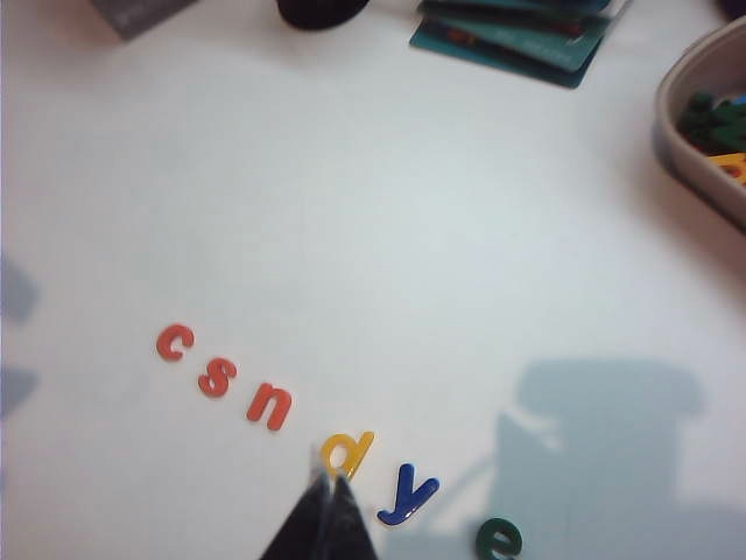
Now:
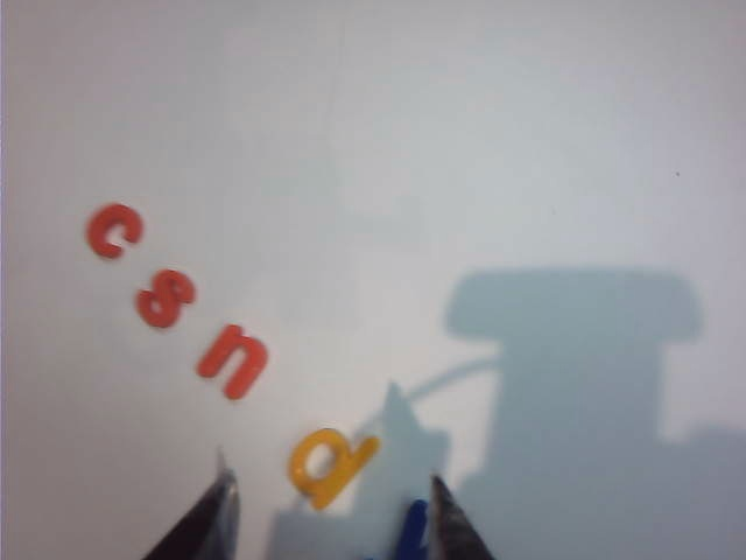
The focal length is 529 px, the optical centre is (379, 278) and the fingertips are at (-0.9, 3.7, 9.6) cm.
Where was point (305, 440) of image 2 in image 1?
[325, 445]
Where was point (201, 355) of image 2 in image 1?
[247, 407]
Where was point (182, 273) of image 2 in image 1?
[226, 359]
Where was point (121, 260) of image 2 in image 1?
[181, 360]
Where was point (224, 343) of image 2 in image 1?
[261, 396]
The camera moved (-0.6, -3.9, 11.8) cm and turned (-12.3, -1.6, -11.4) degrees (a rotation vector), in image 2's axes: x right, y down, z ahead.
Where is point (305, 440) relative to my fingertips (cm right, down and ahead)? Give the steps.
Match in image 1: (325, 445)
Lens distortion: small
With the camera's turn undone = (325, 445) rotated by (12.3, 1.6, 11.4) degrees = (322, 315)
Disparity in y = 315 - 440 = -125 px
Pixels from centre = 315 - 278 = 37 px
Depth = (focal length * move down - pixels from centre * move ahead) / disparity = (529 * (-3.9) - 37 * 11.8) / (-125) = (-2063.1 - 436.6) / (-125) = -2499.7 / (-125) = 20.0 cm
Right of the camera = (x - centre x) * depth / focal length = (305 - 379) * 20.0 / 529 = -2.8 cm
Down from the camera = (y - centre y) * depth / focal length = (440 - 278) * 20.0 / 529 = 6.1 cm
From the fingertips = (right, down, depth) - fingertips = (-2.8, 6.1, 20.0) - (-0.9, 3.7, 9.6) = (-1.9, 2.4, 10.4) cm
Between the fingers? no
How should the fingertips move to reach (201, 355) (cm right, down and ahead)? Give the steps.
Match in image 1: (247, 407)
Lens distortion: small
With the camera's turn undone = (247, 407) rotated by (12.3, 1.6, 11.4) degrees = (254, 265)
Disparity in y = 265 - 355 = -90 px
Pixels from centre = 265 - 278 = -13 px
Depth = (focal length * move down - pixels from centre * move ahead) / disparity = (529 * (-3.9) - (-13) * 11.8) / (-90) = (-2063.1 - (-153.4)) / (-90) = -1909.7 / (-90) = 21.2 cm
Right of the camera = (x - centre x) * depth / focal length = (201 - 379) * 21.2 / 529 = -7.1 cm
Down from the camera = (y - centre y) * depth / focal length = (355 - 278) * 21.2 / 529 = 3.1 cm
From the fingertips = (right, down, depth) - fingertips = (-7.1, 3.1, 21.2) - (-0.9, 3.7, 9.6) = (-6.2, -0.6, 11.6) cm
Between the fingers? no
